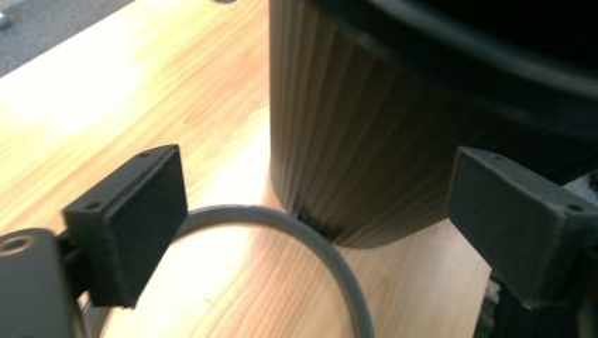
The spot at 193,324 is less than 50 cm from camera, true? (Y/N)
Y

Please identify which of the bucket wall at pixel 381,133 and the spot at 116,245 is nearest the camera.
spot at 116,245

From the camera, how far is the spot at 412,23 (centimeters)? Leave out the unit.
8.6

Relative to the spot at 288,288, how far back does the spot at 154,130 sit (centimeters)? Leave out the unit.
6.2

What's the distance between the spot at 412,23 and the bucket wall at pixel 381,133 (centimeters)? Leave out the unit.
5.9

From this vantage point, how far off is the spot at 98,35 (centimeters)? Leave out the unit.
42.1

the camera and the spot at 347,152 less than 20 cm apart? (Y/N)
Y

